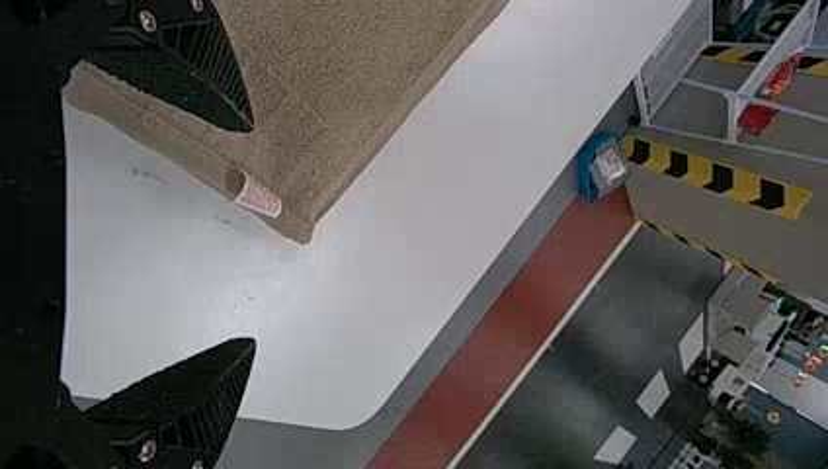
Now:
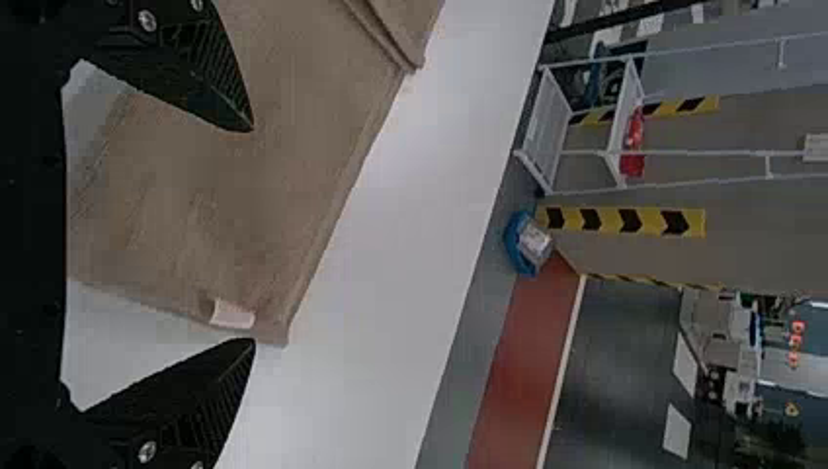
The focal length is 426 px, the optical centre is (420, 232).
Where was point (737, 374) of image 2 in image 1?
[737, 369]
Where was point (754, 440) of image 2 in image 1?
[721, 428]
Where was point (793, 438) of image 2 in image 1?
[759, 440]
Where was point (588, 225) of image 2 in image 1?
[672, 170]
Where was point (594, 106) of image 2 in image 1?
[741, 41]
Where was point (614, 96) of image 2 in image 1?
[771, 35]
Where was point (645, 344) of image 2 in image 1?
[665, 310]
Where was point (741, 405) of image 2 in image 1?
[726, 396]
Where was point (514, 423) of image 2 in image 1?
[518, 328]
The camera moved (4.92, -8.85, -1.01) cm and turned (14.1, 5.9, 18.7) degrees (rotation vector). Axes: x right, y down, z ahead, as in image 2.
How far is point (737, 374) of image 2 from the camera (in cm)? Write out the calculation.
Same point in image 1: (737, 369)
Lens distortion: small
Corrected for the turn = (737, 369) rotated by (-14.1, -5.9, -18.7) degrees = (739, 370)
Disparity in y = 370 − 374 = -4 px, too small to triangulate
Depth by eye ≈ 788.5 cm
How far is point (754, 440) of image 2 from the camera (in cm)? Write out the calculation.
Same point in image 1: (721, 428)
Lens distortion: small
Corrected for the turn = (721, 428) rotated by (-14.1, -5.9, -18.7) degrees = (755, 437)
Disparity in y = 437 − 440 = -3 px, too small to triangulate
Depth by eye ≈ 944.2 cm
